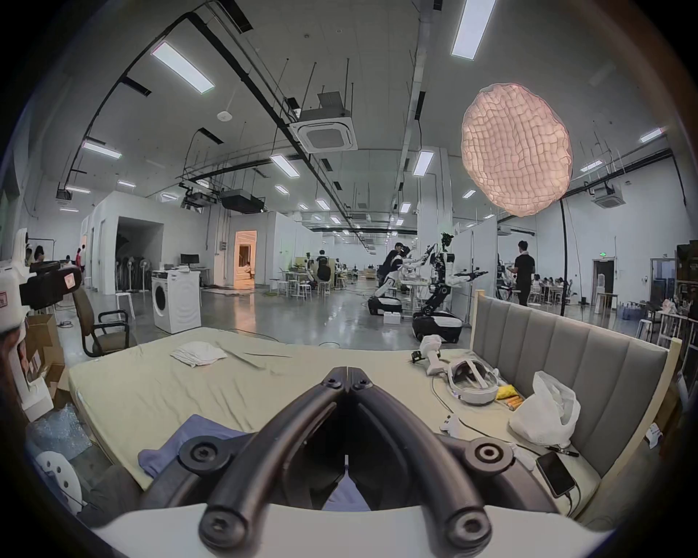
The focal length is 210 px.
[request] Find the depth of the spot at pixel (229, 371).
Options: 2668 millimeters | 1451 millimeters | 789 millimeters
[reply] 789 millimeters
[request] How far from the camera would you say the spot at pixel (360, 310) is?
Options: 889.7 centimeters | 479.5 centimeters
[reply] 479.5 centimeters
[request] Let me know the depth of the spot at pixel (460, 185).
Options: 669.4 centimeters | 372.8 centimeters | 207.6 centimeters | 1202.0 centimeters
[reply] 669.4 centimeters
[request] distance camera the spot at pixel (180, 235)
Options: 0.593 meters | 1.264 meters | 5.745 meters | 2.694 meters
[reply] 5.745 meters
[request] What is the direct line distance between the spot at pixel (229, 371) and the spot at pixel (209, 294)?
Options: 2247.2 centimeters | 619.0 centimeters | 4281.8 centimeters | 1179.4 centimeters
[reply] 619.0 centimeters
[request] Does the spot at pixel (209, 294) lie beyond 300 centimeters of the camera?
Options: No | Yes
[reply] Yes
